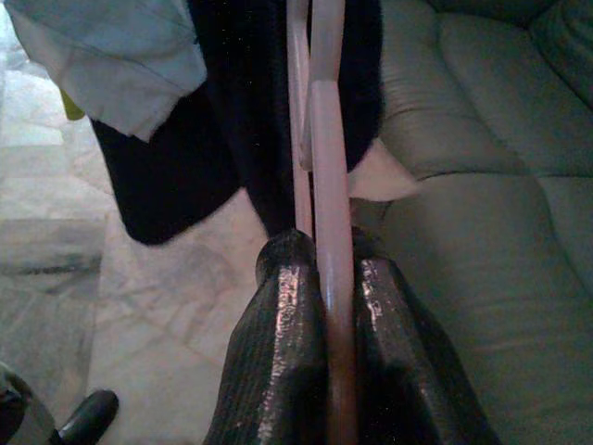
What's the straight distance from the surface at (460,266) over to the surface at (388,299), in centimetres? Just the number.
48
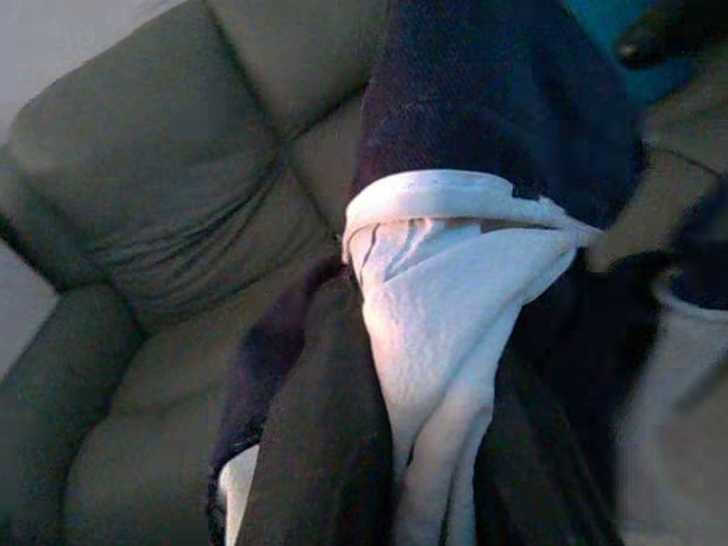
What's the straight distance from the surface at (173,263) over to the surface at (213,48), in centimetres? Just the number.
45
